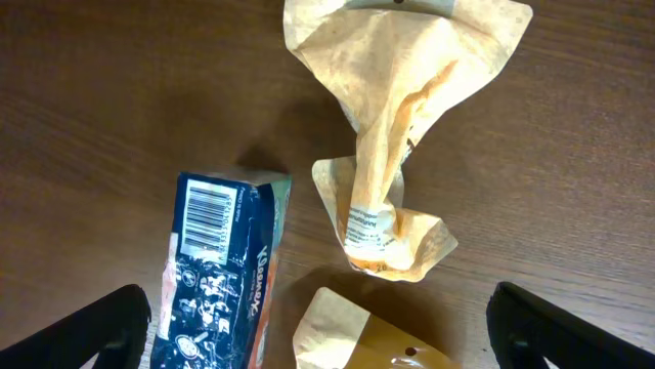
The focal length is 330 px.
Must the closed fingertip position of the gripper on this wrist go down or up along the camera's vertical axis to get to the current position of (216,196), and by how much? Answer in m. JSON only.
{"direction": "up", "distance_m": 0.027}

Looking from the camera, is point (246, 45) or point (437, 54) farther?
point (246, 45)

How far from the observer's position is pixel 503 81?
0.757 feet

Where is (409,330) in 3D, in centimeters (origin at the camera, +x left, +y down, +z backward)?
(-6.3, 11.2, -25.5)

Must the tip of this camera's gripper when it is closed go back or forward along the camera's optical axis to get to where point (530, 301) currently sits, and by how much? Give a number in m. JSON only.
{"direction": "back", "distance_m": 0.018}

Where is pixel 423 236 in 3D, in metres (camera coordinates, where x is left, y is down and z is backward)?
(-0.059, 0.032, -0.208)

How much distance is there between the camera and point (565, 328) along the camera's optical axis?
6.6 cm

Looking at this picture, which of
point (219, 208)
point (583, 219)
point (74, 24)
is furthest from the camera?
point (74, 24)

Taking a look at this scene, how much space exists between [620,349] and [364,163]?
142 millimetres

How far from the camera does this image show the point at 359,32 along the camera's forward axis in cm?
20.5

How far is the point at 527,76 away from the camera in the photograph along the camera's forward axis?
0.748ft

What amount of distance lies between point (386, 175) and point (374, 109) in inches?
1.54

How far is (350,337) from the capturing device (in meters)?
0.227

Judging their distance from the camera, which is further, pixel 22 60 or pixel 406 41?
pixel 22 60

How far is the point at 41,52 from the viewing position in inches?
11.06

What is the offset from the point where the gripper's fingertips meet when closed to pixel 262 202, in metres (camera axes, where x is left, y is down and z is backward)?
(0.037, -0.024, -0.099)

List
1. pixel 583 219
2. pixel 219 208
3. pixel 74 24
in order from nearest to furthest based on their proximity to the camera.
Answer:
pixel 219 208 → pixel 583 219 → pixel 74 24

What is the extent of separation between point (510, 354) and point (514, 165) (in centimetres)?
18.1

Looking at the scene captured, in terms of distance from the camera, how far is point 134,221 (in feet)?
0.923

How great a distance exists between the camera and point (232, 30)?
0.837 feet

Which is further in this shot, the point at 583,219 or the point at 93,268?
the point at 93,268

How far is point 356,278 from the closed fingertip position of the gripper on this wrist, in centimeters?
16.9

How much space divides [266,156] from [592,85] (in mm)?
234

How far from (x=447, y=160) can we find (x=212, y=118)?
183 millimetres

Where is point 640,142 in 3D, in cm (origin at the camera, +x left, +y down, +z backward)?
(-21.0, -2.8, -22.1)

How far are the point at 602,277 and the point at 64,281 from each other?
0.436 meters

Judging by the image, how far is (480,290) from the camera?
0.804 feet
